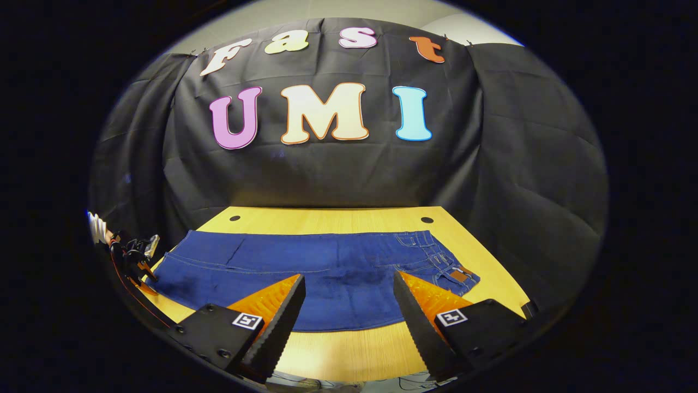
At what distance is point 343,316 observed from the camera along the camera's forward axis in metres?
0.258

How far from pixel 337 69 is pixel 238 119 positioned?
451 millimetres

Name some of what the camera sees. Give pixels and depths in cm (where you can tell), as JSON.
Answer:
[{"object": "yellow wooden desk", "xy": [349, 349]}, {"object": "cuffs", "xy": [168, 273]}, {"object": "waist", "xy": [436, 256], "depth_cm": 41.0}, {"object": "jeans", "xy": [322, 280], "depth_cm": 35.3}]

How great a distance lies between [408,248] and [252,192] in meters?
0.652

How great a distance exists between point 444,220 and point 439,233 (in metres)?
0.122

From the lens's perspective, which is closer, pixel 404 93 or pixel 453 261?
pixel 453 261

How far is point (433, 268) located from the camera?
36.7 centimetres

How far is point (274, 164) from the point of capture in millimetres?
629

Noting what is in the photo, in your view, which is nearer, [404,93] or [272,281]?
[272,281]

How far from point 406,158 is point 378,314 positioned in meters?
0.618

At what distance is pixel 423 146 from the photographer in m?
0.645

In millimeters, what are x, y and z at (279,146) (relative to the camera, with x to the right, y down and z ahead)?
(-269, -235, 603)

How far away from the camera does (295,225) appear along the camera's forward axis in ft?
1.991

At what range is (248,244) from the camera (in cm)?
47.1

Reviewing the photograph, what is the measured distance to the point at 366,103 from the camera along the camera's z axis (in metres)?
0.559

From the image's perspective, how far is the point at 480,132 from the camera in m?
0.640

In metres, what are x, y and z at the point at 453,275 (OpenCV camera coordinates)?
(0.248, 0.202, 0.330)

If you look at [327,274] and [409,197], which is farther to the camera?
[409,197]
